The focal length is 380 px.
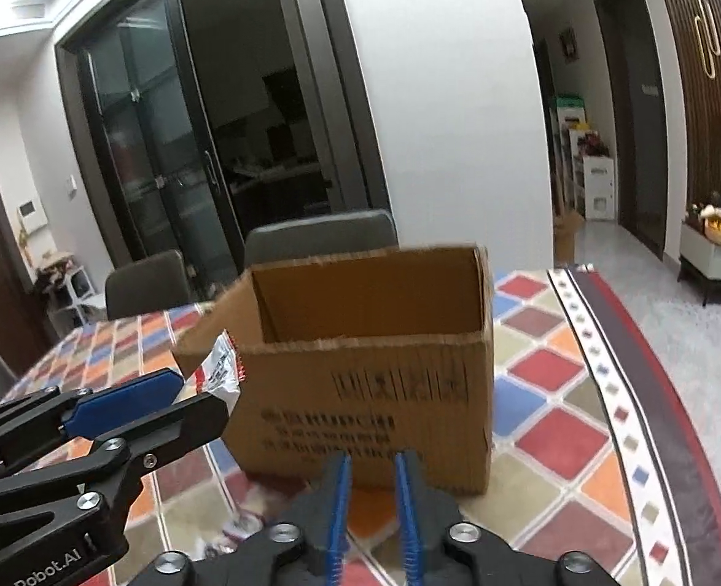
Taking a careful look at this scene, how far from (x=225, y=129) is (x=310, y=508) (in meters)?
4.097

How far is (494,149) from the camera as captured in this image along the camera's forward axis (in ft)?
3.946

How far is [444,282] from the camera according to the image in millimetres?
334

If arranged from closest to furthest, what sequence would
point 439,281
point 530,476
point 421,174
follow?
point 530,476, point 439,281, point 421,174

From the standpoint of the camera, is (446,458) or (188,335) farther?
(188,335)

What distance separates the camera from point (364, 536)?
0.244 metres

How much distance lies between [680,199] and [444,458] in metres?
2.520

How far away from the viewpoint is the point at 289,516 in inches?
3.14

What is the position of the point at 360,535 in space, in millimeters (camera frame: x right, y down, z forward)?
(-1, 183, 245)

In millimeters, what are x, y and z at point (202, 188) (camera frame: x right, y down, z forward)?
(-744, -520, 1651)

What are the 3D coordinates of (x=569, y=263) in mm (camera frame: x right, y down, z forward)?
(1045, -183, 1706)

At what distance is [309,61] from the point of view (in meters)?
1.411

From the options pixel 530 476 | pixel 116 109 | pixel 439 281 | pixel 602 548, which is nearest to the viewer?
pixel 602 548

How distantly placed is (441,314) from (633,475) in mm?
230

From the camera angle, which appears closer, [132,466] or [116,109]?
[132,466]

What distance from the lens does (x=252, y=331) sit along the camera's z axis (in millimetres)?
372

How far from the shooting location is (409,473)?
0.096 metres

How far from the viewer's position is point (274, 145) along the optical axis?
11.713ft

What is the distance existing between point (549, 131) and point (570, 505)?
3.911 m

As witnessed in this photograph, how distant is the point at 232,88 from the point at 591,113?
3.505 m

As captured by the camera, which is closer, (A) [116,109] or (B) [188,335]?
(B) [188,335]

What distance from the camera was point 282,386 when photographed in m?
0.245

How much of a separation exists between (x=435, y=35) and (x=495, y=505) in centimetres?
134.2
